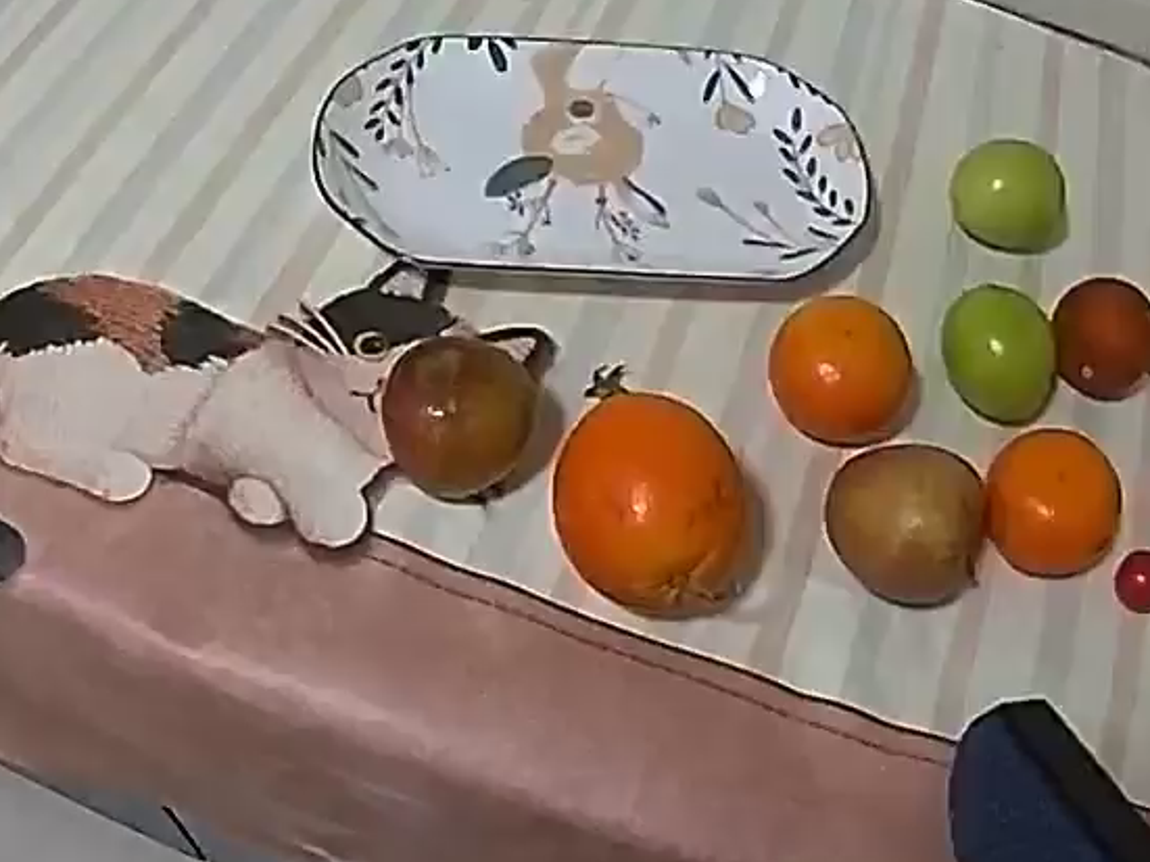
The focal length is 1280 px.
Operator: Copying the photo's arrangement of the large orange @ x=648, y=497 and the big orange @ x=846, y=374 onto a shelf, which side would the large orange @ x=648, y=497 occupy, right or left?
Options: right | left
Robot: left
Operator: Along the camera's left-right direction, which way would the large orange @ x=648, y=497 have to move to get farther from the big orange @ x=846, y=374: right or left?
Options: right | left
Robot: left
